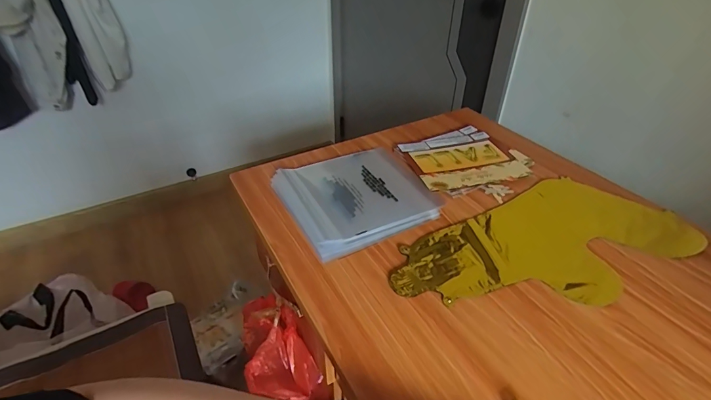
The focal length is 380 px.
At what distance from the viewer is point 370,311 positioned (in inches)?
17.22

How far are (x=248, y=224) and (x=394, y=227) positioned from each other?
1.45m

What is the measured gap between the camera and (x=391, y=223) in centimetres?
55.0

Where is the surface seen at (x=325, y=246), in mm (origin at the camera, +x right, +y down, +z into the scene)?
(-40, 62, 510)

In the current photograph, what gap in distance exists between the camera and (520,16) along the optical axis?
87.9cm

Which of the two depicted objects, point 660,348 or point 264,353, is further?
point 264,353

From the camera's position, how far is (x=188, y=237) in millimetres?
1847

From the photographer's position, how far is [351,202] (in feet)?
1.93

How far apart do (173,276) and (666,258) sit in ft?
6.21

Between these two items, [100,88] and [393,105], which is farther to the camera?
[393,105]

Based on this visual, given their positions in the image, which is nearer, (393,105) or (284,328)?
(284,328)

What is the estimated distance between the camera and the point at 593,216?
1.859ft

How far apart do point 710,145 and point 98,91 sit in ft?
5.55

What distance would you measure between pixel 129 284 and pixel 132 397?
1098 mm

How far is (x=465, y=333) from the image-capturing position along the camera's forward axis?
16.44 inches

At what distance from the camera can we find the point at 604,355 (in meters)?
0.40

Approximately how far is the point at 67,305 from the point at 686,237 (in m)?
1.15

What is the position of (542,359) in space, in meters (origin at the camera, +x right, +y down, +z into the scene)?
(0.194, 0.165, 0.396)

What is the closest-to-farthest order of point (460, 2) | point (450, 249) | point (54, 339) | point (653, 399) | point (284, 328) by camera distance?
point (653, 399), point (450, 249), point (284, 328), point (54, 339), point (460, 2)

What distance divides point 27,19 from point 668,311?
1.59 metres

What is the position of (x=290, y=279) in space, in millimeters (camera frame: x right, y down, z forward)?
(-82, 101, 483)

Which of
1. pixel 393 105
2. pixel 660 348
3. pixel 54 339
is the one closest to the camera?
pixel 660 348

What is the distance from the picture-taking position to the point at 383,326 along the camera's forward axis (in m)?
0.42
